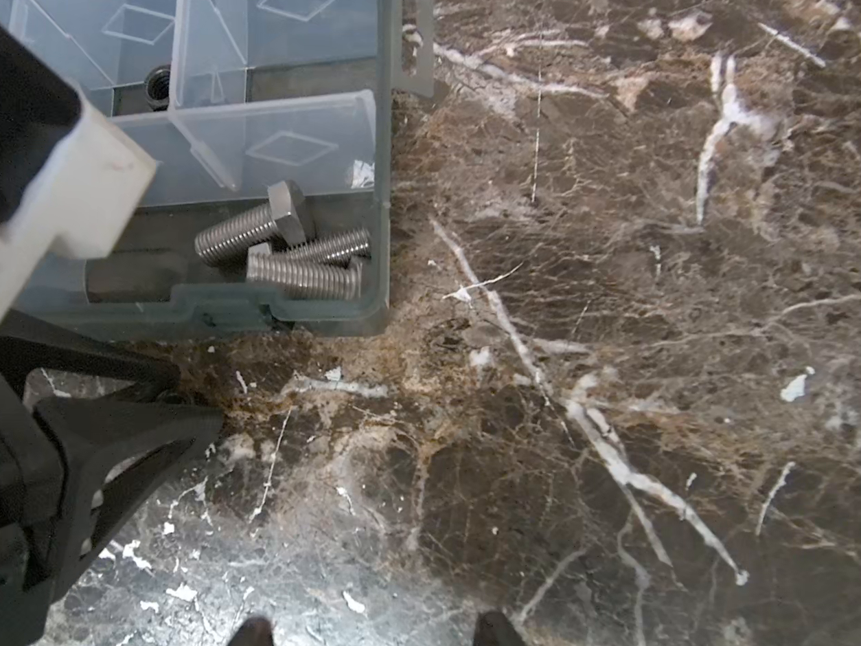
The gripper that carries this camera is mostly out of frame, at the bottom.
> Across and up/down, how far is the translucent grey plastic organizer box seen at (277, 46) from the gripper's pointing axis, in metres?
0.042 m left / 0.117 m up
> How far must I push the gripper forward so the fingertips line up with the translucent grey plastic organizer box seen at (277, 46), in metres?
0.193 m
